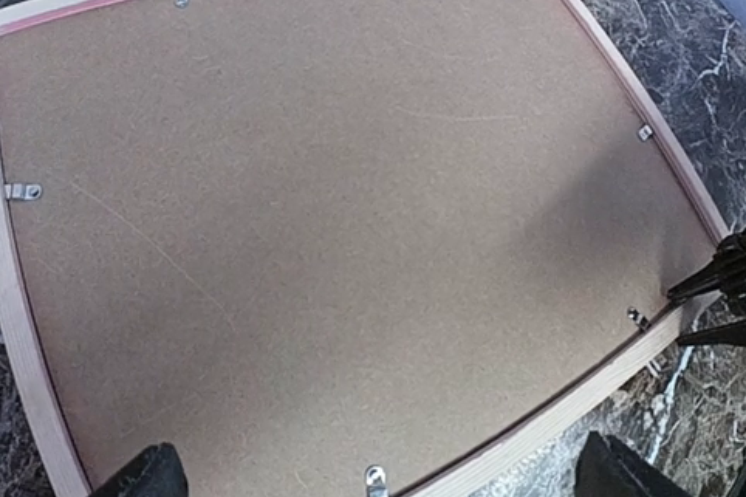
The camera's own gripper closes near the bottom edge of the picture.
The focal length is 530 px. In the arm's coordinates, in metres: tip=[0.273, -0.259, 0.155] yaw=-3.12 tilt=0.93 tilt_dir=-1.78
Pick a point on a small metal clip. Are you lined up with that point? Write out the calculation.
Small metal clip: pixel (375, 479)
Going straight down, the gripper lands at: (288, 459)
Offset right in the image ≈ 0.039 m
Offset up in the image ≈ -0.009 m
Image right, in the arm's axes = (cos(yaw), sin(yaw)) = (cos(-3.12), sin(-3.12)) = (-1.000, -0.022)
Image up, in the arm's axes = (-sin(yaw), cos(yaw)) = (0.022, -1.000)
Move = offset right × image right + offset up × image up = 0.039 × (-1.000, -0.022) + (-0.009) × (0.022, -1.000) = (-0.039, 0.008) m
Target = tip + move = (0.273, -0.259) + (-0.039, 0.008) = (0.234, -0.251) m
Distance to move = √((-0.039)² + 0.008²) = 0.040 m
Lined up (within 0.02 m)? 0.040 ≥ 0.02, so no
